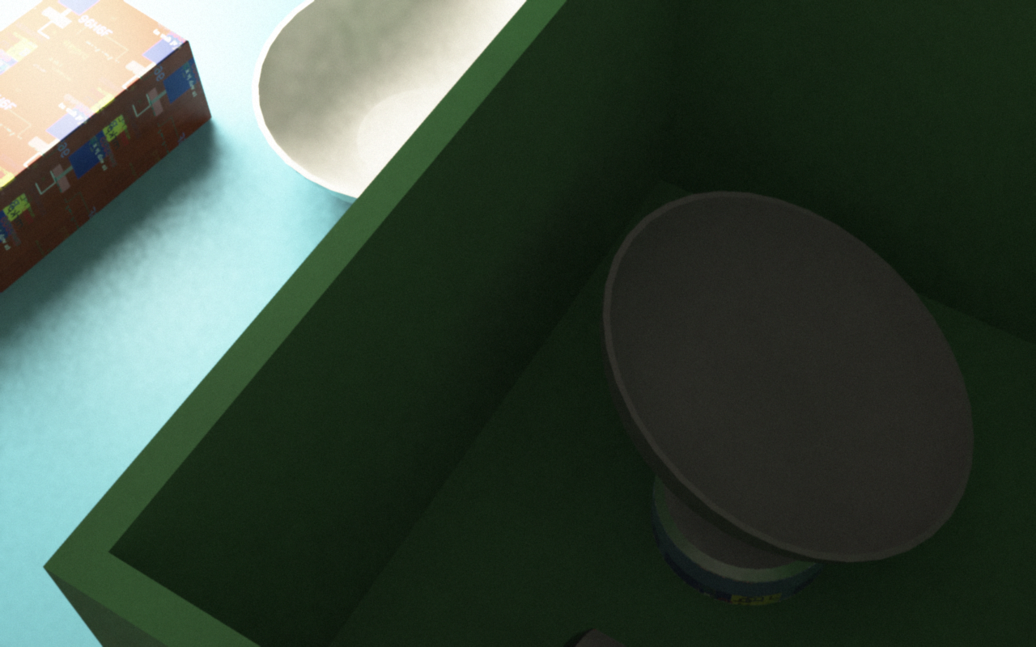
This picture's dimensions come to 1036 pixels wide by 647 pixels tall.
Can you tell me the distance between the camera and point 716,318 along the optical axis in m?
0.639

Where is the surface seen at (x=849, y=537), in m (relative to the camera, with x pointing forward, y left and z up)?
(0.581, -0.139, -0.090)

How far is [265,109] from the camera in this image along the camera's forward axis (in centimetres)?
73.7

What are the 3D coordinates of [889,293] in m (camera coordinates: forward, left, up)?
(0.641, -0.172, 0.014)

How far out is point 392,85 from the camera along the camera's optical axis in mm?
802

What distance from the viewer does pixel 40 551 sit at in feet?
2.126

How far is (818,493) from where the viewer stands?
60.7 cm

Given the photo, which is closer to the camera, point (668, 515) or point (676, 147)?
point (668, 515)

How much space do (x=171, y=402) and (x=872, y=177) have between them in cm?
36.2

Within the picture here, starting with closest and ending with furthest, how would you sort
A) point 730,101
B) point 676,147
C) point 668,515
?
1. point 668,515
2. point 730,101
3. point 676,147

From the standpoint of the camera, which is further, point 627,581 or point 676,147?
point 676,147

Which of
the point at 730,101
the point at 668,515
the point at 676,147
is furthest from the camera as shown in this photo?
the point at 676,147

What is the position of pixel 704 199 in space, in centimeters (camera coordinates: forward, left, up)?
(61.7, -8.3, 5.5)

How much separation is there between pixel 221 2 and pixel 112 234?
0.183 metres

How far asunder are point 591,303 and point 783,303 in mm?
109

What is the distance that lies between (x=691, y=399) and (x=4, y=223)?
361 millimetres

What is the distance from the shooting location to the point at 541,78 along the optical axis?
21.43 inches

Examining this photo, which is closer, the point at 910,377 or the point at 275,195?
the point at 910,377

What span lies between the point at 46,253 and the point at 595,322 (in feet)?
0.973

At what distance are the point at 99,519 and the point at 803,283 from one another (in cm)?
36.0

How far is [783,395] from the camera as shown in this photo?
631mm

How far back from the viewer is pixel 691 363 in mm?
620

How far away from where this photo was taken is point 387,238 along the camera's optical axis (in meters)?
0.483
